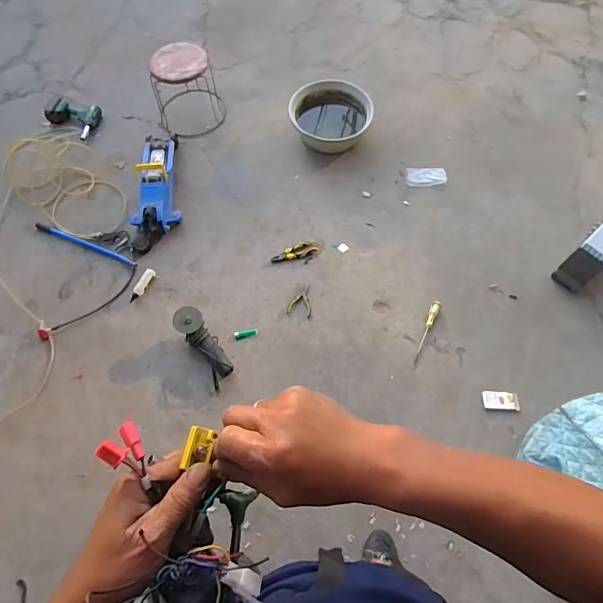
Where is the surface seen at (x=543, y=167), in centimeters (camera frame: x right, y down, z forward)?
(103.3, -57.3, 185.6)

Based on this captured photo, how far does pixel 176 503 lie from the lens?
13.06 inches

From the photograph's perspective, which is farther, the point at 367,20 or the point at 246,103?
the point at 367,20

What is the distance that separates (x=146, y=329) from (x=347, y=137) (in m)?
1.177

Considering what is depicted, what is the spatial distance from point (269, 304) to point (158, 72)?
1.082m

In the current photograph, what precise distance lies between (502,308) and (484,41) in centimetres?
147.7

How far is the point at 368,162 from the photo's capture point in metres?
1.891

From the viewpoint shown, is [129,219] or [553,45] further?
[553,45]

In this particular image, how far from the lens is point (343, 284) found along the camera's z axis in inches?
65.25

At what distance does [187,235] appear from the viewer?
1.738 metres

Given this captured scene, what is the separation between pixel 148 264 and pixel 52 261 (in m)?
0.363

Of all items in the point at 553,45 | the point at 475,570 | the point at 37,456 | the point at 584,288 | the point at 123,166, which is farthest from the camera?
the point at 553,45

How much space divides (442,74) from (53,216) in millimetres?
1902

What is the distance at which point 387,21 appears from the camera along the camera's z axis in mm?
2275

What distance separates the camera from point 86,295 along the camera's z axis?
1615 millimetres

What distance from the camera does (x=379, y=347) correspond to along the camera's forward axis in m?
1.550

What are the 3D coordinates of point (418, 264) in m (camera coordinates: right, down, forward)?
(0.460, -0.146, 1.712)

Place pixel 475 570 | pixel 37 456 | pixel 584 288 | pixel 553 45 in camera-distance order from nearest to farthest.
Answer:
pixel 475 570 → pixel 37 456 → pixel 584 288 → pixel 553 45

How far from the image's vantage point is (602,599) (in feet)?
0.945

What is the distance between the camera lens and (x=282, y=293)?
165.6 centimetres

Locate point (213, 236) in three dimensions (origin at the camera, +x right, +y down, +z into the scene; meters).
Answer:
(-0.353, -0.260, 1.739)

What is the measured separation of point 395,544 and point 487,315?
0.853m

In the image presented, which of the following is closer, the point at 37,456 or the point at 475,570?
the point at 475,570
